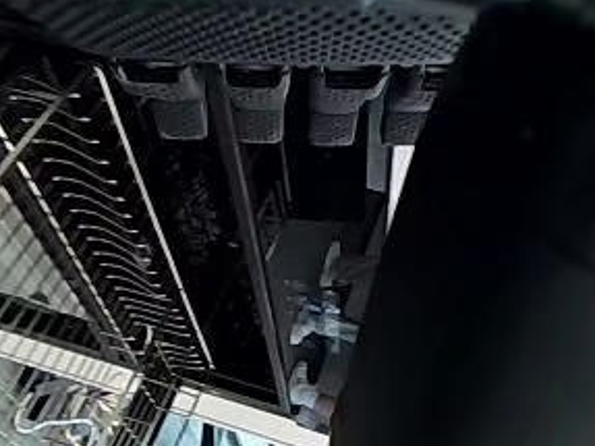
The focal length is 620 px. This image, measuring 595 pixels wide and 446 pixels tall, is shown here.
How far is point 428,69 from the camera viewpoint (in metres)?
0.092

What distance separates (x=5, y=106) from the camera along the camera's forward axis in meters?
0.481

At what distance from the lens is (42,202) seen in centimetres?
58.5

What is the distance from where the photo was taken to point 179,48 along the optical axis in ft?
0.263

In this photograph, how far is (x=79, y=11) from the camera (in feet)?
0.229

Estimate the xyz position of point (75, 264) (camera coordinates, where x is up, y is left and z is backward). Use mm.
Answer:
(-45, 237, -668)

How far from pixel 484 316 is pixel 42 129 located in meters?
0.500

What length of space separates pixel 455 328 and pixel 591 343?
1.1cm

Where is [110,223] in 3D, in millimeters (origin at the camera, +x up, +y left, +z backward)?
(-1, 175, -587)

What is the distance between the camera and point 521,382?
0.049m

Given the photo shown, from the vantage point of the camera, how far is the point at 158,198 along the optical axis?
541mm

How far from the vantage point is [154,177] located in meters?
0.520

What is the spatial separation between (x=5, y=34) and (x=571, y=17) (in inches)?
17.90

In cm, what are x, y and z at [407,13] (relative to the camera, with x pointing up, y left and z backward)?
(2.1, -1.1, -6.2)

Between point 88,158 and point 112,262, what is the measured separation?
161 millimetres

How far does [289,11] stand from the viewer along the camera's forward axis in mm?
65
